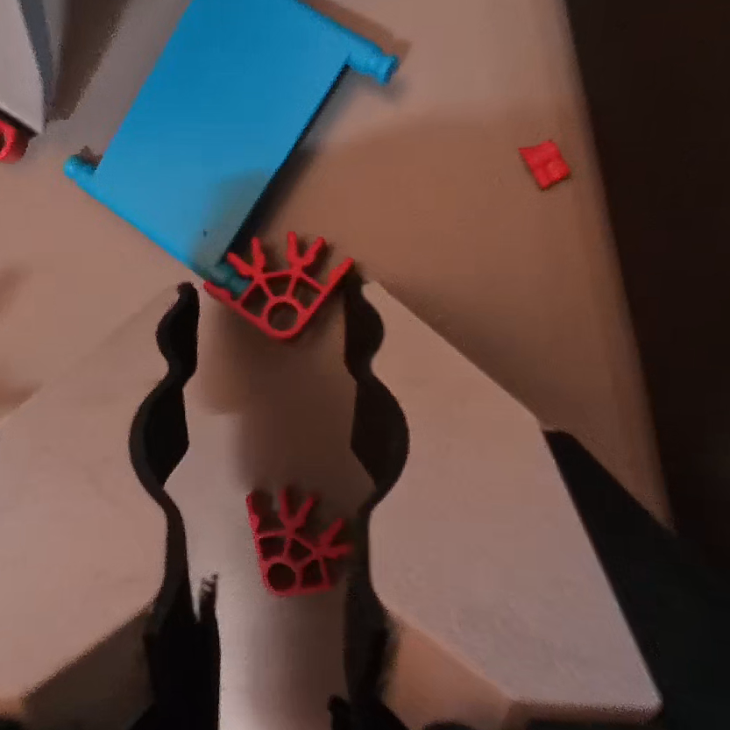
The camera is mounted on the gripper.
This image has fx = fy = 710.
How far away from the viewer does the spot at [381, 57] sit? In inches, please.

5.7 in from the camera.

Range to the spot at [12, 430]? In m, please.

0.088 m from the camera.

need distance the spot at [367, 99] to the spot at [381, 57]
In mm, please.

10 mm or so.

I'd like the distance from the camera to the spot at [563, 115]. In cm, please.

Maybe 14.8 cm.

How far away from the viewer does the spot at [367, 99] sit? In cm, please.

Approximately 15.3 cm.

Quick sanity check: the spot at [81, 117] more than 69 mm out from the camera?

Yes

